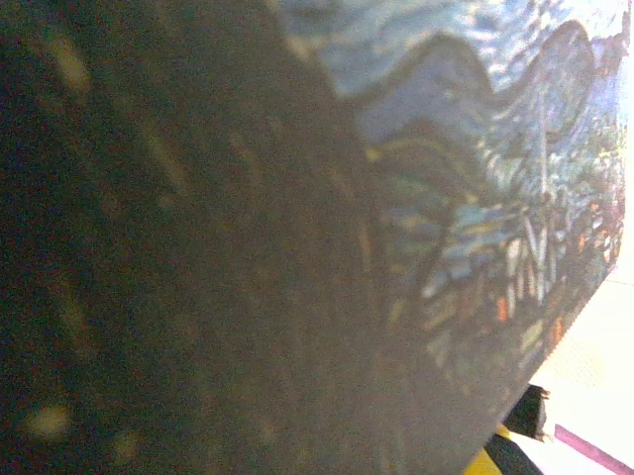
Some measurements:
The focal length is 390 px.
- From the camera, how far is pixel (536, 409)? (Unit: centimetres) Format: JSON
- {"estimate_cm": 17.2}
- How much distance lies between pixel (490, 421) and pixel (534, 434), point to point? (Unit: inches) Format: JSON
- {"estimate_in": 5.4}
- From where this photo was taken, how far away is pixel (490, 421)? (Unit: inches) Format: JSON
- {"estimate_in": 2.5}
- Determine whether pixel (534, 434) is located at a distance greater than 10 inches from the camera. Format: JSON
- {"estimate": false}
